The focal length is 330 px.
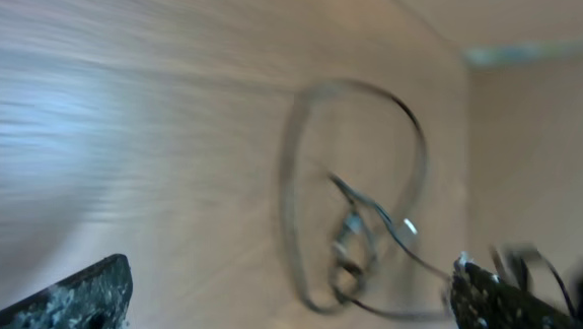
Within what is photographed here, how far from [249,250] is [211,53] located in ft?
0.505

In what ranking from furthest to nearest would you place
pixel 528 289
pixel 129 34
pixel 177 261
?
pixel 528 289
pixel 177 261
pixel 129 34

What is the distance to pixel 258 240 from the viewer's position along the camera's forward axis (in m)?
0.275

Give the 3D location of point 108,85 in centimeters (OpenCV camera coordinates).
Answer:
(-10.0, -4.3, 18.0)

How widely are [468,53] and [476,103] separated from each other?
0.723ft

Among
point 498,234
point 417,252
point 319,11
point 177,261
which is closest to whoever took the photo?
point 177,261

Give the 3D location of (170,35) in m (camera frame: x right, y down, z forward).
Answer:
(-0.077, -0.082, 0.207)

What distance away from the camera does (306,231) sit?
32.8cm

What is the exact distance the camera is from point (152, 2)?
0.646 ft

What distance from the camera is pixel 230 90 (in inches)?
9.70

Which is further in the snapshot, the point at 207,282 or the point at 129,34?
the point at 207,282

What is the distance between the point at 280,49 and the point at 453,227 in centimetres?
71.5

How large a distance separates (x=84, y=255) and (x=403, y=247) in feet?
1.562

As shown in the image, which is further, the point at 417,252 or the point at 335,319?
the point at 417,252

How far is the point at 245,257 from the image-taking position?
10.40 inches

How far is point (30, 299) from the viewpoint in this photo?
2.59 inches

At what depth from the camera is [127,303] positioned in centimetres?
9.6

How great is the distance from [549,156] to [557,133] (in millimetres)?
67

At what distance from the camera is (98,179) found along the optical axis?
178 millimetres

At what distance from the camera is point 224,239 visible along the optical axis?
0.809ft

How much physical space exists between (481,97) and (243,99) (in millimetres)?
992

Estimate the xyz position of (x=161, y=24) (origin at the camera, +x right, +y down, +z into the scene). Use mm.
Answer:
(-80, -86, 202)
